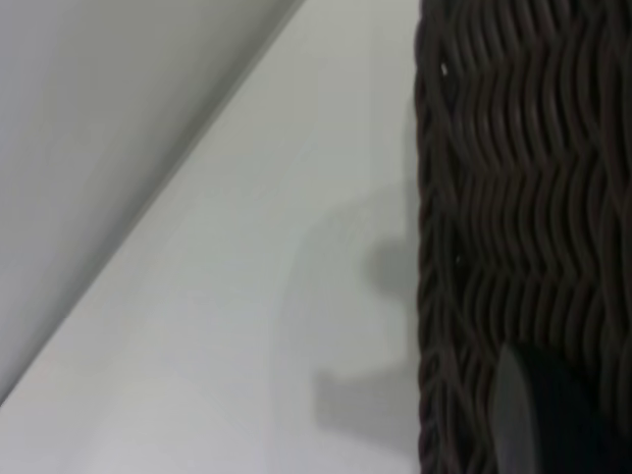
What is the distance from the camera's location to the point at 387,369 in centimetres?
30.1

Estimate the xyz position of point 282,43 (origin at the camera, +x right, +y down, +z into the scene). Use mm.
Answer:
(-17, -103, 333)

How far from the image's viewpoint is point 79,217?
1.119 feet

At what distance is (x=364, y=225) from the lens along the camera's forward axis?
1.019 feet

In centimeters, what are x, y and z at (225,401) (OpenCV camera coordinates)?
(-4.6, 8.4, 32.1)

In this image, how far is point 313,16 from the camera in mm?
330

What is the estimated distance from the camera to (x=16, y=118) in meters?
0.289

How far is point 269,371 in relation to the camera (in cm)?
31.6

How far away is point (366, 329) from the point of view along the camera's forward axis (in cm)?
30.5

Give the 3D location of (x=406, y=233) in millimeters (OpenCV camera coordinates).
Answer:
(44, -2, 305)

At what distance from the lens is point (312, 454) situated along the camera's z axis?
307 mm

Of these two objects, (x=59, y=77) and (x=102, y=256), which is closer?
(x=59, y=77)

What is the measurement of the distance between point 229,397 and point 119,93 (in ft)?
0.542

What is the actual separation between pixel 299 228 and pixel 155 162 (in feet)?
0.304

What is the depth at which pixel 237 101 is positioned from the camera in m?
0.338

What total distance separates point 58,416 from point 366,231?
196mm

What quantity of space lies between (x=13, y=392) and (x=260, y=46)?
23.6 centimetres

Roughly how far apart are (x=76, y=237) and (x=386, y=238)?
0.170 metres

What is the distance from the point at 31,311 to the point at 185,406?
0.342 feet
